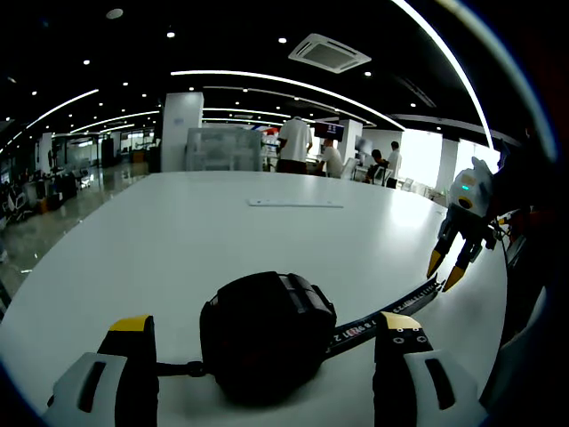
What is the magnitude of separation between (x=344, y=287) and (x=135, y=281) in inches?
10.11

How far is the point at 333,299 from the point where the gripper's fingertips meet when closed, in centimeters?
10.7

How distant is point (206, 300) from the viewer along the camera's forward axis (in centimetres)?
17.6

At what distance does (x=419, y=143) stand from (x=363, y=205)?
6.051 meters

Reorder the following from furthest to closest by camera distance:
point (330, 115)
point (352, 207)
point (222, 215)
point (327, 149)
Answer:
1. point (330, 115)
2. point (327, 149)
3. point (352, 207)
4. point (222, 215)

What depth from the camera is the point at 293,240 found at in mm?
322

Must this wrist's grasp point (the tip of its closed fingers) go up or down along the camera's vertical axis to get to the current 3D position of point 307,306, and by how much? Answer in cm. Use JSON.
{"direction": "up", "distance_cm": 1.9}

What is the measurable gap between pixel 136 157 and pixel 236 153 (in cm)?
533.2

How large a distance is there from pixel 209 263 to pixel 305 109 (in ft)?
21.884

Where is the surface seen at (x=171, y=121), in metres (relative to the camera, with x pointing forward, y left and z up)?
(3.842, 2.704, 2.738)

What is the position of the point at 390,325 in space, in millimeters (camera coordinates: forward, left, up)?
(80, -65, -55)

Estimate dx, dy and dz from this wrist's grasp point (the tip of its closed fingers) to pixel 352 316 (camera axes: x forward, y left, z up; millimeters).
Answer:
(58, -79, -37)

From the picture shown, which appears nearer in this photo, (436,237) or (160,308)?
(160,308)

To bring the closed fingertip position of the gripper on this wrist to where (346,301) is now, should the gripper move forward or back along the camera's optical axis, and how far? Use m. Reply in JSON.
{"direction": "forward", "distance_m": 0.080}

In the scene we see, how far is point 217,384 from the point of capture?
9.7 cm

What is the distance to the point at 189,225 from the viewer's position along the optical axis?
32.8cm

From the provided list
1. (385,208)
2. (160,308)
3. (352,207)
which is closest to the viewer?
(160,308)

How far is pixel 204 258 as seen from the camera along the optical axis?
242 millimetres

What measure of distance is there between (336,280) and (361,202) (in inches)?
20.83

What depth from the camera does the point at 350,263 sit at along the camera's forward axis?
26.9 centimetres

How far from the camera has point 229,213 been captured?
401mm

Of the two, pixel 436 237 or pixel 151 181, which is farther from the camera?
pixel 151 181

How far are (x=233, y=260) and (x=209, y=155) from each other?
0.963 meters

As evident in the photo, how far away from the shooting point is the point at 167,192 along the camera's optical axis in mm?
511

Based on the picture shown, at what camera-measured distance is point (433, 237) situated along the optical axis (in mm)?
420

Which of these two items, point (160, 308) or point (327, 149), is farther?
point (327, 149)

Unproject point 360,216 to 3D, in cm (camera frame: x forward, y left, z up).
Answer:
(49.3, -24.1, 2.7)
